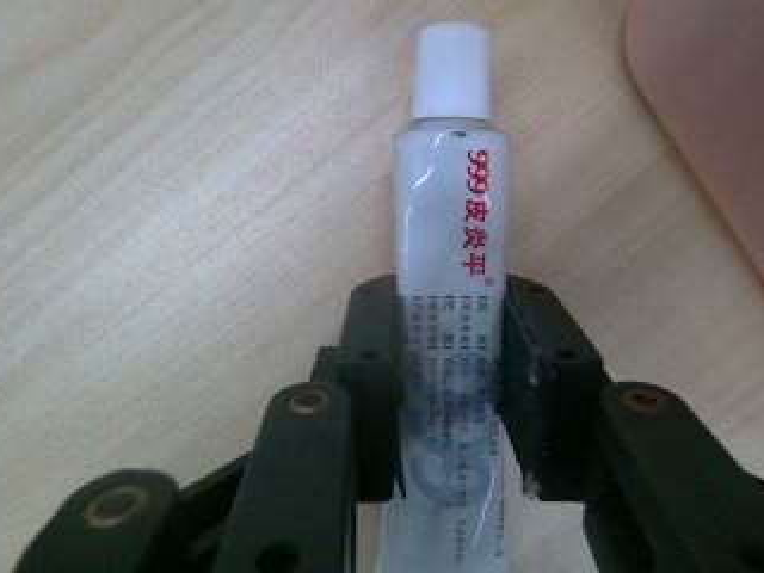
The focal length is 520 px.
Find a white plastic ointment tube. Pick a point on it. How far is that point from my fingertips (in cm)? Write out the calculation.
Where the fingertips would meet: pixel (443, 321), depth ≈ 11.4 cm
White plastic ointment tube: pixel (442, 531), depth ≈ 9.6 cm
Ahead = object depth - fingertip depth = 9.6 - 11.4 = -1.8 cm
Right of the fingertips ≈ -0.1 cm
Down from the fingertips ≈ 3.8 cm
Distance = √(ahead² + right² + down²) = √((-1.8)² + (-0.1)² + 3.8²) = 4.2 cm
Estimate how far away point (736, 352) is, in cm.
12.3
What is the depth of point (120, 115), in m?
0.109
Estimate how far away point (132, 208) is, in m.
0.110
